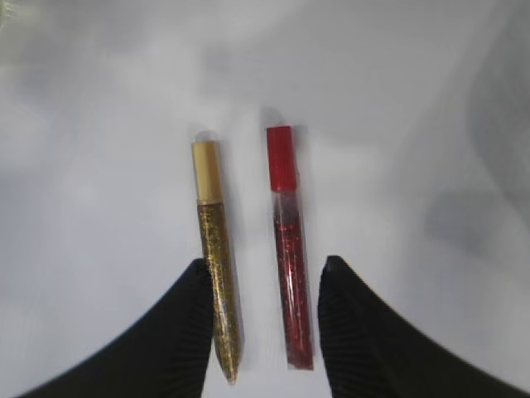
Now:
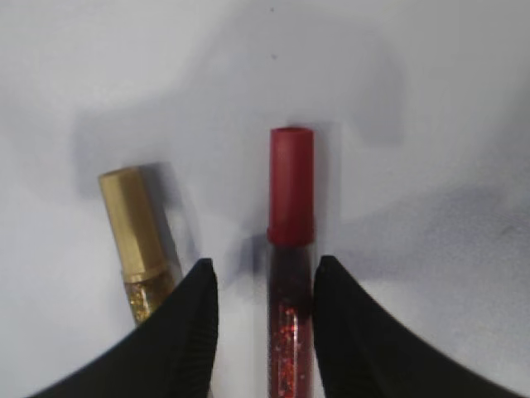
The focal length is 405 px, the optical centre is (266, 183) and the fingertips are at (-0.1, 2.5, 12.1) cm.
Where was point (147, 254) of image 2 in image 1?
[213, 190]
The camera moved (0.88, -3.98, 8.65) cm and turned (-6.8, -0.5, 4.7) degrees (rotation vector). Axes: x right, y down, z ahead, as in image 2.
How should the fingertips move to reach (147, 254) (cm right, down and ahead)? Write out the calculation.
Match in image 1: (213, 190)
Lens distortion: small
Corrected for the turn = (213, 190) rotated by (6.8, 0.5, -4.7) degrees = (215, 146)
Disparity in y = 146 - 254 = -108 px
Pixels from centre = 146 - 183 = -37 px
Depth = (focal length × move down - pixels from centre × move ahead) / disparity = (405 × (-3.98) - (-37) × 8.65) / (-108) = (-1611.9 - (-320.05)) / (-108) = -1291.85 / (-108) = 12.0 cm
Right of the camera = (x - centre x) × depth / focal length = (147 - 266) × 12.0 / 405 = -3.5 cm
Down from the camera = (y - centre y) × depth / focal length = (254 - 183) × 12.0 / 405 = 2.1 cm
Offset = (right, down, depth) - fingertips = (-3.5, 2.1, 12.0) - (-0.1, 2.5, 12.1) = (-3.4, -0.4, -0.1) cm
Between the fingers? maybe
